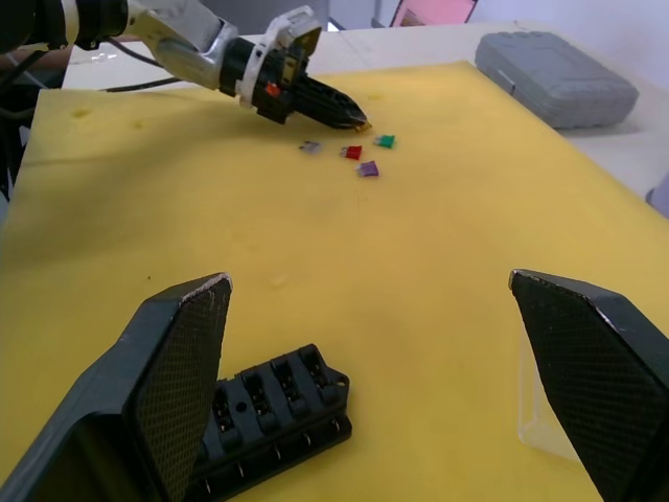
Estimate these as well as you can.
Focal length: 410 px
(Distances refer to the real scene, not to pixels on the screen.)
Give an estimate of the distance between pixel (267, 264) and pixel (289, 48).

around 22.1 centimetres

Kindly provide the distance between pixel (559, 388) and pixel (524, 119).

around 45.2 centimetres

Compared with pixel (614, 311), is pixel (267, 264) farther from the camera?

yes

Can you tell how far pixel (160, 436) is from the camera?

around 6.3 centimetres

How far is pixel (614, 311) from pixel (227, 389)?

around 17.0 centimetres

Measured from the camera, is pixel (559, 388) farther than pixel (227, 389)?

no

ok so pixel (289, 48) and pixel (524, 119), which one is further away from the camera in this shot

pixel (524, 119)

